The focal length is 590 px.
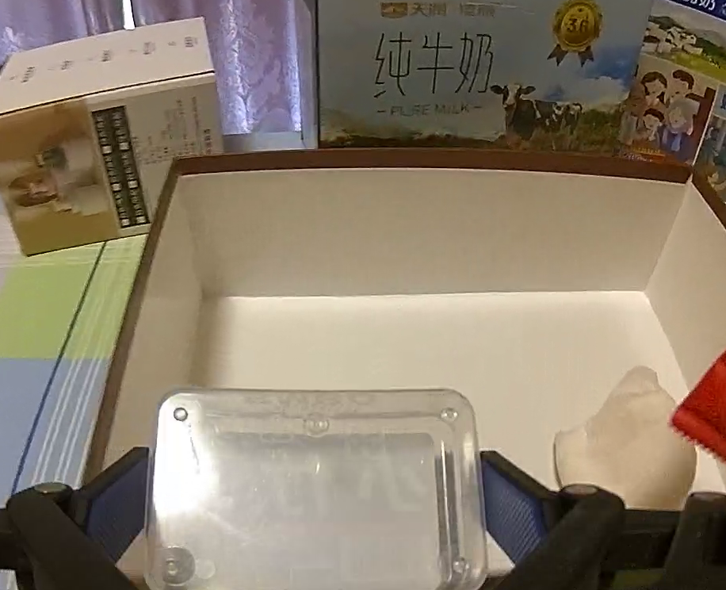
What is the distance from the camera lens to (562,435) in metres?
0.320

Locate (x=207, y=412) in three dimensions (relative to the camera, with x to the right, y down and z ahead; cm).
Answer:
(-3.6, 2.7, 13.2)

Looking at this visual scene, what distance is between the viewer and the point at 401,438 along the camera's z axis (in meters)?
0.132

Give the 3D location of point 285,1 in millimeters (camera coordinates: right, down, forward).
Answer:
(-166, -672, 1229)

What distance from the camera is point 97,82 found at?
0.371m

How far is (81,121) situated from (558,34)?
1.165 ft

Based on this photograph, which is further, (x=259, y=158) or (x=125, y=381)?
(x=259, y=158)

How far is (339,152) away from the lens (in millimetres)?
334

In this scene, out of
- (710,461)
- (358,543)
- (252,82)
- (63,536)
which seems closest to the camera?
(63,536)

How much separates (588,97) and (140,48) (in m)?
0.363

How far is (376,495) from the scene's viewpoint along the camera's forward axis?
12.4 centimetres

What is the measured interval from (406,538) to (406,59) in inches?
14.01

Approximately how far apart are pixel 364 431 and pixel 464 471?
24 millimetres

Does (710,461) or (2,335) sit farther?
(2,335)

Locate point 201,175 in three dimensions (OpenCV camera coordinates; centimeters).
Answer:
(-9.4, -7.1, 33.4)

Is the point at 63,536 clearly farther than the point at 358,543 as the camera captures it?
No

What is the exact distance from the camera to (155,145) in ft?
1.318

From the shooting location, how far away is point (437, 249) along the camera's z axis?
15.26 inches

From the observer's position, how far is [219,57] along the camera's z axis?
1.280 meters

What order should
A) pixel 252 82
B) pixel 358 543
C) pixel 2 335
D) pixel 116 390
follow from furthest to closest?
1. pixel 252 82
2. pixel 2 335
3. pixel 116 390
4. pixel 358 543

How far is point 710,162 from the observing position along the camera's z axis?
503mm

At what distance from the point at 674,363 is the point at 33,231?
49.4 centimetres
